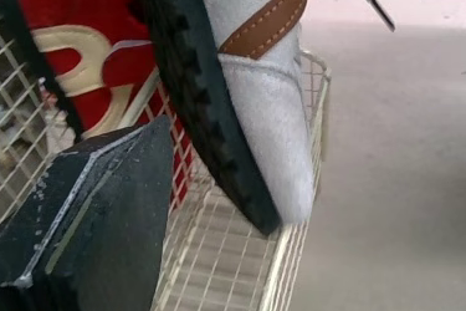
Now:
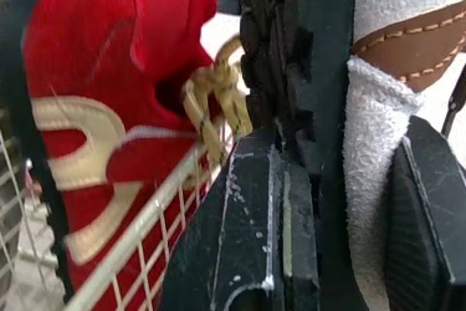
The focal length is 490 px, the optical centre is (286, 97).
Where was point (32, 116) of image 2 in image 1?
[34, 43]
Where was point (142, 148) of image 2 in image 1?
[127, 57]
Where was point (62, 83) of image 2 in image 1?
[53, 15]
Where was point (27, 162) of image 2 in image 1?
[41, 80]
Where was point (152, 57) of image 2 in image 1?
out of view
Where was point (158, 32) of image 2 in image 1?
out of view
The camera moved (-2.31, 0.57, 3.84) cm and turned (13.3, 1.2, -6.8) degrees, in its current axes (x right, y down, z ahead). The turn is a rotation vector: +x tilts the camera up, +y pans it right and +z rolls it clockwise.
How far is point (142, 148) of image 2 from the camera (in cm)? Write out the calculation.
Same point in image 1: (127, 57)
Lens distortion: small
Corrected for the turn = (127, 57) rotated by (-13.3, -1.2, 6.8) degrees = (114, 152)
Shift in x = 114 − 142 = -28 px
Pixels from centre = 114 − 286 = -172 px
Depth = (focal length × move right − pixels from centre × move ahead) / shift = (490 × (-2.31) − (-172) × 3.84) / (-28) = (-1131.9 − (-660.48)) / (-28) = -471.42 / (-28) = 16.8 cm
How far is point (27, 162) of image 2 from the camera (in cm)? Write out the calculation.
Same point in image 1: (41, 80)
Lens distortion: small
Corrected for the turn = (41, 80) rotated by (-13.3, -1.2, 6.8) degrees = (22, 165)
Shift in x = 22 − 27 = -5 px, too small to triangulate
Estimated depth ≈ 17.7 cm
